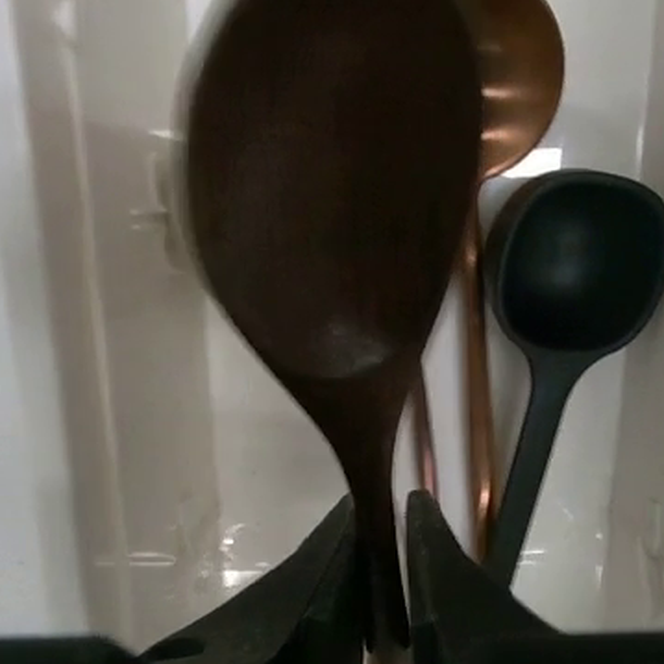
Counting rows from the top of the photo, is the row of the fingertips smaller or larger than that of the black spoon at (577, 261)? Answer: larger
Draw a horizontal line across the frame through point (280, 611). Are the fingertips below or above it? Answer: above
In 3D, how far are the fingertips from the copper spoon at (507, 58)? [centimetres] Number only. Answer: 10.6
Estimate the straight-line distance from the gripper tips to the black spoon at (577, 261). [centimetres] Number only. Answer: 7.8
